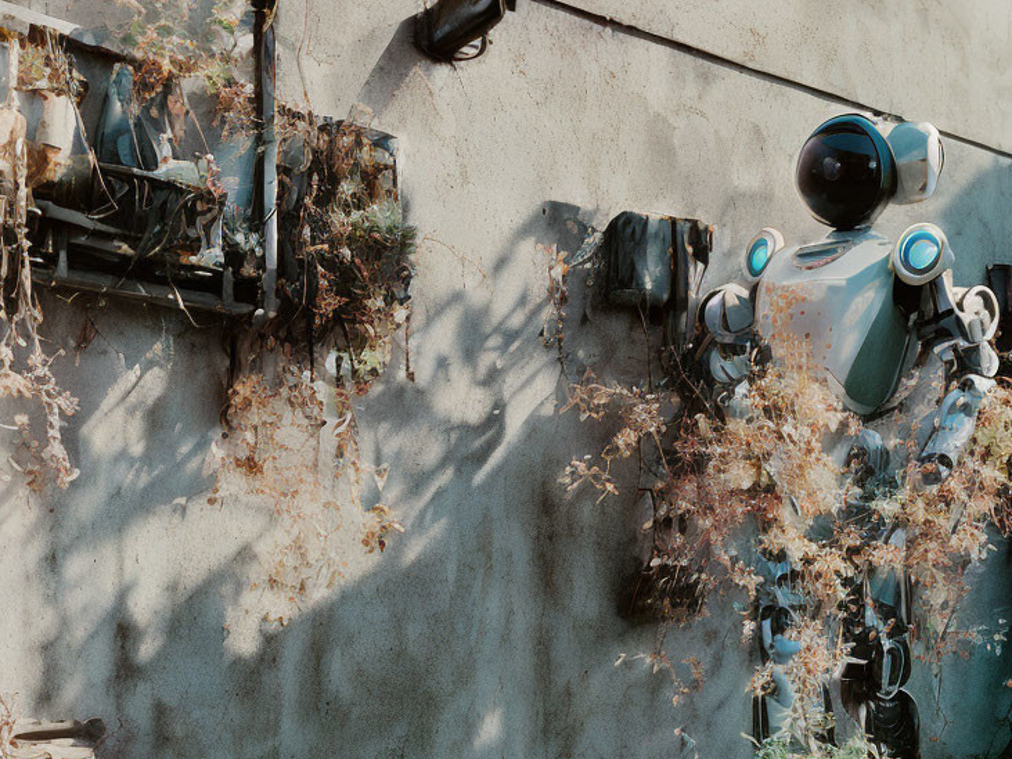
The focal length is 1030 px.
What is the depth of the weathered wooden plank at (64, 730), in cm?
323.2
